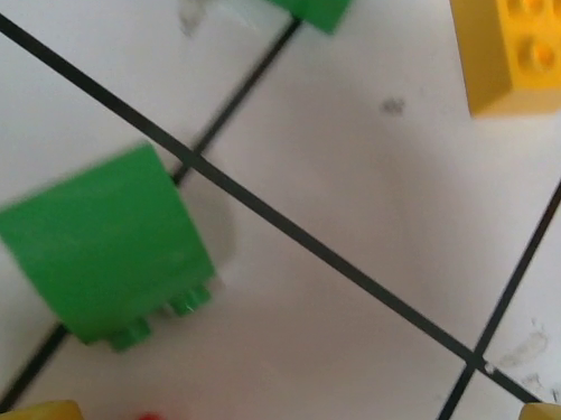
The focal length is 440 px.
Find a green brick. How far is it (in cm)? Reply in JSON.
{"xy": [105, 255], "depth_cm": 8.5}
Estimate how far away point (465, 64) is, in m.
0.139
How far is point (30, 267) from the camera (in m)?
0.080
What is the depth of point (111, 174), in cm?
8.4
